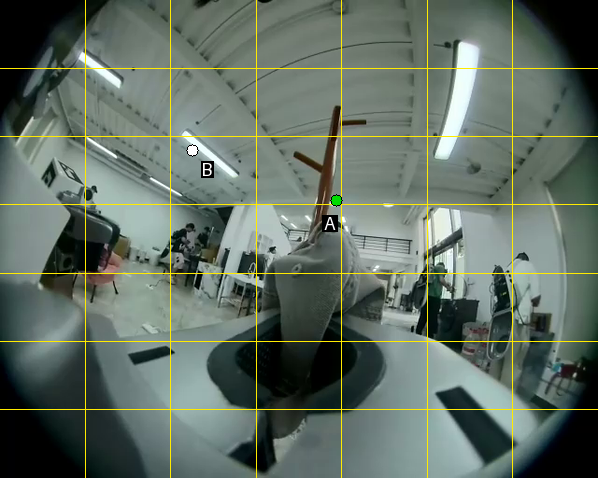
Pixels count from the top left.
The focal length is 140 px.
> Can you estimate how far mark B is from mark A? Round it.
about 10 feet
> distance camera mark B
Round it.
about 7 feet
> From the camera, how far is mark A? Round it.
about 9 feet
